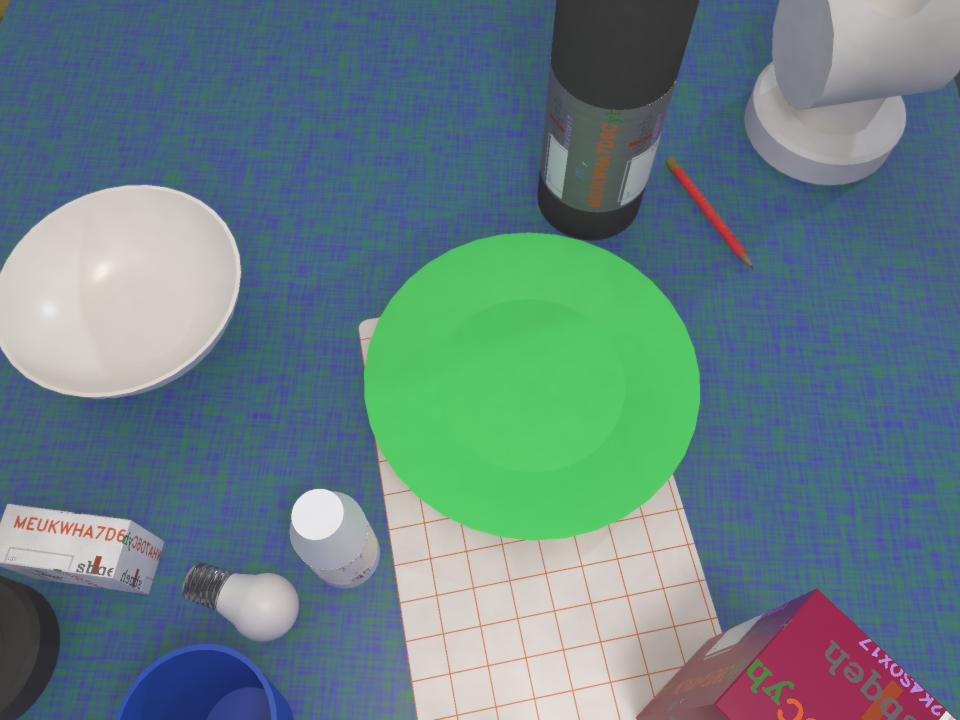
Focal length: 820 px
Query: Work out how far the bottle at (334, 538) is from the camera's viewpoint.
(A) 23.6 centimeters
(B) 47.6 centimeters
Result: (B)
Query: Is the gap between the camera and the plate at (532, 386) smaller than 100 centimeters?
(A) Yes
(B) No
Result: (A)
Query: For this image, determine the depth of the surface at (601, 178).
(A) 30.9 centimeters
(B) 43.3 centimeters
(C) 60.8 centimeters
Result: (C)
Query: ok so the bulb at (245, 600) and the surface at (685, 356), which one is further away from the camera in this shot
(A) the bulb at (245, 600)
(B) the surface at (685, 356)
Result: (B)
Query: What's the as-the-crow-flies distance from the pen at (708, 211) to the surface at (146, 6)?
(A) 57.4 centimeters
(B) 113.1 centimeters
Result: (A)
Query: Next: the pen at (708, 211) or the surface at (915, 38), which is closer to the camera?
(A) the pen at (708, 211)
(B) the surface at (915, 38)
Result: (B)
